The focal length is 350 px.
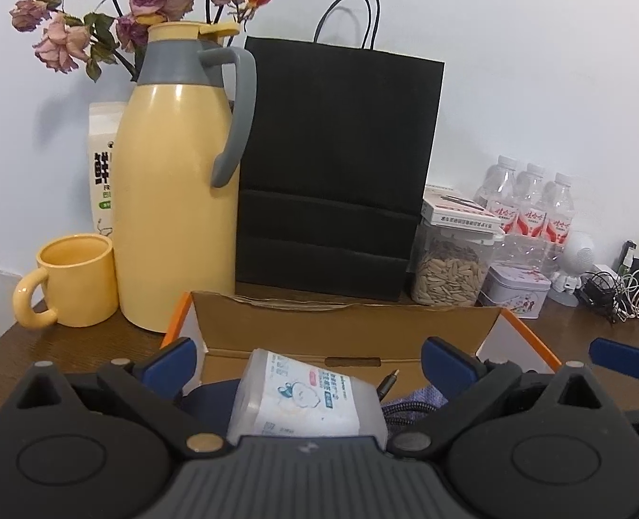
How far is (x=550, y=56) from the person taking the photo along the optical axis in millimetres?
444

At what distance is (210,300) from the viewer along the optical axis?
0.304m

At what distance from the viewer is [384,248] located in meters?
0.464

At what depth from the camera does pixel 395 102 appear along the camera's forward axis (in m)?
0.395

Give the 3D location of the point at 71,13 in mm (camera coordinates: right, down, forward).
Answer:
(-458, -457, 410)

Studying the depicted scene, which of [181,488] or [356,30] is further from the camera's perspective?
[356,30]

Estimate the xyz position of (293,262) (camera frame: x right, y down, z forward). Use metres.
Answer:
(-0.035, 0.003, 0.474)

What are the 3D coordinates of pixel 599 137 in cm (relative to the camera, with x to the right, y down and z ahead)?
(54.5, -23.2, 49.3)

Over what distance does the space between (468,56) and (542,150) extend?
0.213 m

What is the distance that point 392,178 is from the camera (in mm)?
429

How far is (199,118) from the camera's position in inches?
11.32

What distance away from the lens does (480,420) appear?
70 millimetres

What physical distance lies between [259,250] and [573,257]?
21.61 inches

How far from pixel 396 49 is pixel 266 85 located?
0.222m

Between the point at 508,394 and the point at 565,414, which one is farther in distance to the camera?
the point at 508,394

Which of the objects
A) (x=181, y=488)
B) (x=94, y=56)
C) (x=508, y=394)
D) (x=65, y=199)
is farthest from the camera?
(x=65, y=199)

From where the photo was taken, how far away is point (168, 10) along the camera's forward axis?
0.916ft

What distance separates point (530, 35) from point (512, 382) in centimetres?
62.7

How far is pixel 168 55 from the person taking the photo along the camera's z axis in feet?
0.871

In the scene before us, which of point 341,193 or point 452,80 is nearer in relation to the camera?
point 341,193

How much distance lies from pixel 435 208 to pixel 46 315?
18.29 inches

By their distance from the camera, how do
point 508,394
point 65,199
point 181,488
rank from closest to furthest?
point 181,488 → point 508,394 → point 65,199

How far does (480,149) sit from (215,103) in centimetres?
43.0
